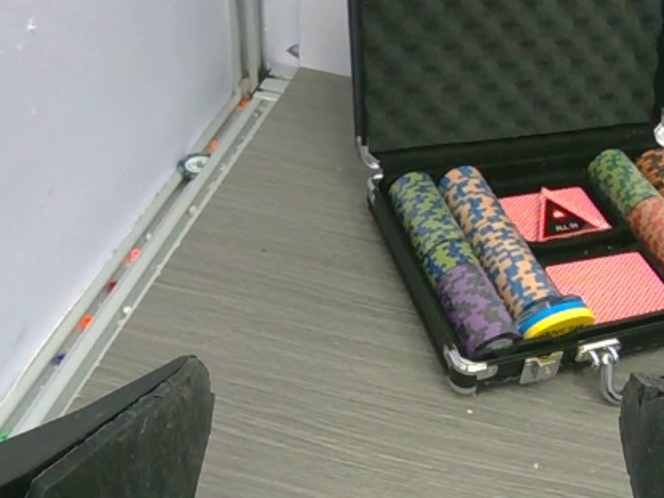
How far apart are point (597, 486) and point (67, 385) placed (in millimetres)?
348

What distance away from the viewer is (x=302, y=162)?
2.096ft

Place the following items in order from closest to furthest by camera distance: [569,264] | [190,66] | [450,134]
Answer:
[569,264] → [450,134] → [190,66]

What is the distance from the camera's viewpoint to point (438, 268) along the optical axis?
48.5cm

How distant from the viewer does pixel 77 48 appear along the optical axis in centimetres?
51.1

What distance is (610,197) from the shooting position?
1.873 feet

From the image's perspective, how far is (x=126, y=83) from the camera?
58.4cm

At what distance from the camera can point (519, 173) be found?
58.8 cm

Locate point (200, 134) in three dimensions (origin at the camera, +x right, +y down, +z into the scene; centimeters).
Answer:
(-13.0, -11.4, 73.5)

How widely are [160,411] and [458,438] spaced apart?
33.7 centimetres

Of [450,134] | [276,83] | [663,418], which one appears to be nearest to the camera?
[663,418]

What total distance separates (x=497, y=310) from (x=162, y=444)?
0.35 meters

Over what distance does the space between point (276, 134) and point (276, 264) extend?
0.17 meters

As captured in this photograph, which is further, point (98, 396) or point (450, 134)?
point (450, 134)

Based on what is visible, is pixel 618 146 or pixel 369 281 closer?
pixel 369 281

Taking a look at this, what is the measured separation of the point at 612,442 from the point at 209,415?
356mm

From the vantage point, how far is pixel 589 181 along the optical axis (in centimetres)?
59.6

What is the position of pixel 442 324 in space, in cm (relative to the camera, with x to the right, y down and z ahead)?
(7.5, 5.1, 45.4)

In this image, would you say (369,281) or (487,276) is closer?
(487,276)

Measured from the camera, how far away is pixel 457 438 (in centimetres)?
42.9

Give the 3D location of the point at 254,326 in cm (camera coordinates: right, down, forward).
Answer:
(-5.3, 5.5, 49.6)

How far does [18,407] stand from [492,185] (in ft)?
1.30

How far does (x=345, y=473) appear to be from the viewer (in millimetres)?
410
